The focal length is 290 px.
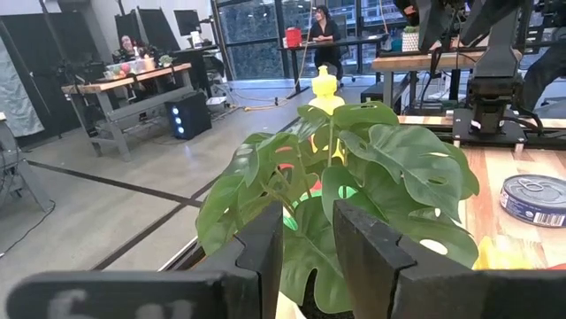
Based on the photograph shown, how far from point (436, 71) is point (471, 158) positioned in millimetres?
1258

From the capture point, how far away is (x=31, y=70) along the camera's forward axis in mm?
3643

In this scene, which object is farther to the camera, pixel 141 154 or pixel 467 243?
pixel 141 154

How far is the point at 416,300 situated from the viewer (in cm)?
5.3

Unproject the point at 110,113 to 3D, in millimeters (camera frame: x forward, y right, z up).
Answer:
(2980, -1822, 508)

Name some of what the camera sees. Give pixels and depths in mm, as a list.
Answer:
- potted plant (355, 177): 168 mm

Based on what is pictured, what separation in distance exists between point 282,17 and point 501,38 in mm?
4707

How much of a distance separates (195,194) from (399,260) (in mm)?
2425

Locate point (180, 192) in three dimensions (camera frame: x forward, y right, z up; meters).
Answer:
(2.416, -0.878, -0.256)

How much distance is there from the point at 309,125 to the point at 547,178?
0.422 meters

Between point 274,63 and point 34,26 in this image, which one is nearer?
point 34,26

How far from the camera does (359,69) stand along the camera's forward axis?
13.752ft

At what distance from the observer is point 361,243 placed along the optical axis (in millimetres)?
77

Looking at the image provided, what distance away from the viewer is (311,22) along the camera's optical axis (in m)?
4.022

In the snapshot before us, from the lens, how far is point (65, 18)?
3553 mm

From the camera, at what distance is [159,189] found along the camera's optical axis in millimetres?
2520

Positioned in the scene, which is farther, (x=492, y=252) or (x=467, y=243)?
(x=492, y=252)

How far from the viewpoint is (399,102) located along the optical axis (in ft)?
7.426
